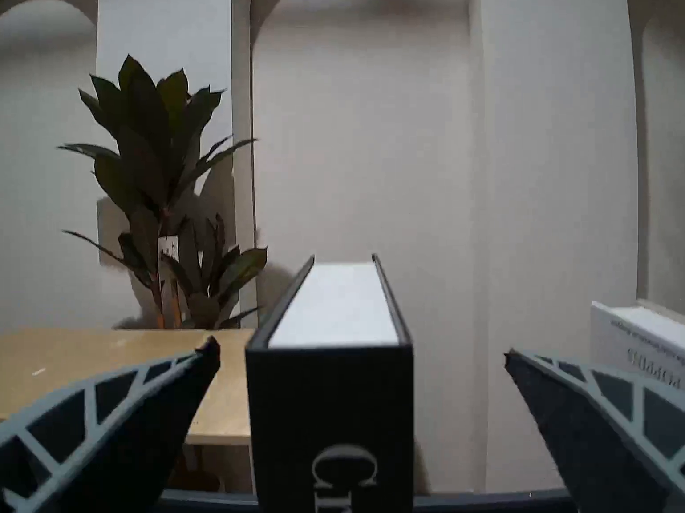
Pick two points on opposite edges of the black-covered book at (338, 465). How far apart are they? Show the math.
Physical size ≈ 3.9 cm
Edges: (253, 467), (412, 465)
Size in pixels = √((412 - 253)² + (467 - 465)²) = 159 px
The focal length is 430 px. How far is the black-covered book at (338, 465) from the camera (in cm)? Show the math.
Distance = focal length · physical size / size in pixels = 430 · 3.9 / 159 = 10.5 cm
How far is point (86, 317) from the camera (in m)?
1.581
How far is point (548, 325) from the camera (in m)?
1.349
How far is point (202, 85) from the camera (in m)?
1.339
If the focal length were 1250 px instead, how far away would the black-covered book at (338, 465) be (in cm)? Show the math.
Distance = focal length · physical size / size in pixels = 1250 · 3.9 / 159 = 30.7 cm
